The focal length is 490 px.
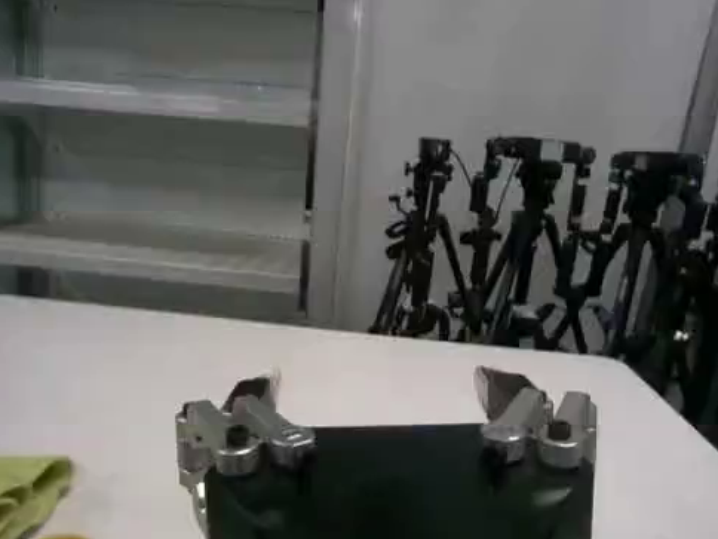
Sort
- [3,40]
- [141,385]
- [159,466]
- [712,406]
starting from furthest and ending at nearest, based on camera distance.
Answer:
[3,40], [712,406], [141,385], [159,466]

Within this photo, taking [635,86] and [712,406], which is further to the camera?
[635,86]

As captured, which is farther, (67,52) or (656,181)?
(67,52)

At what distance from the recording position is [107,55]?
1422 mm

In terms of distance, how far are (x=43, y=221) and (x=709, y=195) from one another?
204.5 centimetres

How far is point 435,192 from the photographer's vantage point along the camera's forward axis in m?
1.040

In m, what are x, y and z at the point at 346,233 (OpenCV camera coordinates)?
(-0.039, -0.113, 1.579)

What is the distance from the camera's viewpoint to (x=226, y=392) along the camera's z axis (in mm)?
471

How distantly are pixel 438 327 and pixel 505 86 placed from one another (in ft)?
2.642

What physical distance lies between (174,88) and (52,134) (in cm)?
39.0

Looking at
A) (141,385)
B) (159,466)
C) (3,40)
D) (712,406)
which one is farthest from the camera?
(3,40)

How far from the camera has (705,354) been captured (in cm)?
114.3

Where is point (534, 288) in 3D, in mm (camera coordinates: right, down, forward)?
(483, 53, 1334)

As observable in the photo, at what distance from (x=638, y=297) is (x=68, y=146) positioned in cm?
162.0

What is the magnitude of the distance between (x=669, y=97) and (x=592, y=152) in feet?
1.707

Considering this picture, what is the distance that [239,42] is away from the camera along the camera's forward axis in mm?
1399

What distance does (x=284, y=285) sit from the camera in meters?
1.079

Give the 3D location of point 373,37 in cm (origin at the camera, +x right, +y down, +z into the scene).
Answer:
(4.4, -69.6, 149.0)

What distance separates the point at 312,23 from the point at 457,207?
68.2cm

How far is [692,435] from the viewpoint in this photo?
460 mm

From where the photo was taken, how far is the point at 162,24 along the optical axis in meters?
1.398

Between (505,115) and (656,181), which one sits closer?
(656,181)

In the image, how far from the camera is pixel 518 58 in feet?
4.889
